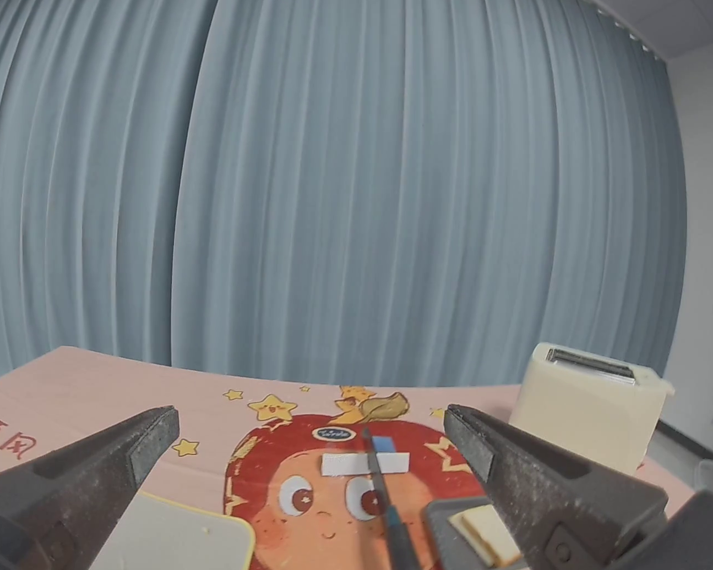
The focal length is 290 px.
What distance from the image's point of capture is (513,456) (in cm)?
6.7

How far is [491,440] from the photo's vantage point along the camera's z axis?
3.04 inches

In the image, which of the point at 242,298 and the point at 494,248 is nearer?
the point at 242,298

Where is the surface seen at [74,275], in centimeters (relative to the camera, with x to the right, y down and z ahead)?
(-117.6, -2.7, 86.1)

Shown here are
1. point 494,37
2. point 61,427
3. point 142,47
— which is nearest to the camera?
point 61,427

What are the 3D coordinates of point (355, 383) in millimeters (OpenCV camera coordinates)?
(4, 395, 1143)

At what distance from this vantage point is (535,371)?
1.319ft

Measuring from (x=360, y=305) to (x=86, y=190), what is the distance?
1.210 meters

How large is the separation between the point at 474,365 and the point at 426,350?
0.913 ft

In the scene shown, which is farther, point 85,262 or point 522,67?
point 522,67

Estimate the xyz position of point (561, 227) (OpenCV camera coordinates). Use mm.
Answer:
(961, -252, 1211)

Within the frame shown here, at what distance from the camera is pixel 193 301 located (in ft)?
3.144

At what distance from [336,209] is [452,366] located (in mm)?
823

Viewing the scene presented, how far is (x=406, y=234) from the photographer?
1.074m

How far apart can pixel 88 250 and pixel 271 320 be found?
0.833 m

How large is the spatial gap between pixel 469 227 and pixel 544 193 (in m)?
0.433

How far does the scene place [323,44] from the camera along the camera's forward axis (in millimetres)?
912

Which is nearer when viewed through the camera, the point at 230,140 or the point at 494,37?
the point at 230,140

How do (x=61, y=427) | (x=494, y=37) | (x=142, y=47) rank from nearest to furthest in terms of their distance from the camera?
(x=61, y=427) < (x=142, y=47) < (x=494, y=37)

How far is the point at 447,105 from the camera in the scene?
3.407ft

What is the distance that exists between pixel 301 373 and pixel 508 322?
91.8cm

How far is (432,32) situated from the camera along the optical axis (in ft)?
3.240

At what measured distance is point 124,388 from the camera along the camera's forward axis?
15.72 inches
